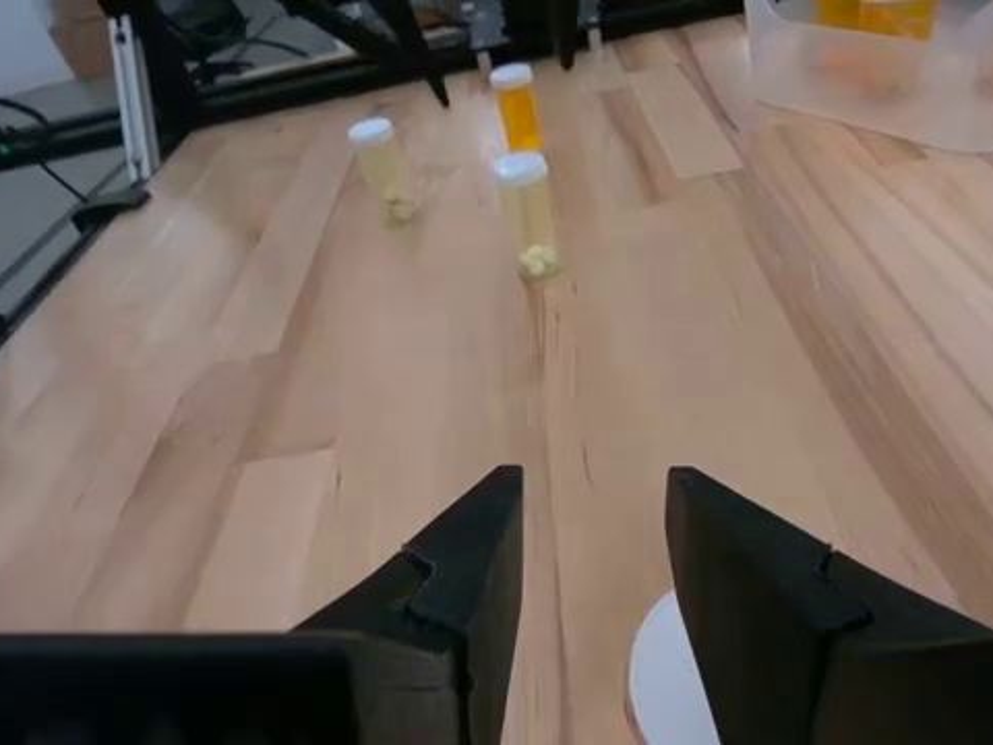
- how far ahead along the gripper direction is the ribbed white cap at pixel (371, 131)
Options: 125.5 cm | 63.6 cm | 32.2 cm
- 32.2 cm
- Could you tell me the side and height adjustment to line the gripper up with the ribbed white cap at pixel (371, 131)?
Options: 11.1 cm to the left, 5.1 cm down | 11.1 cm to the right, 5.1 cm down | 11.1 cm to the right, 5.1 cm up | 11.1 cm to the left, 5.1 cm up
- 11.1 cm to the left, 5.1 cm up
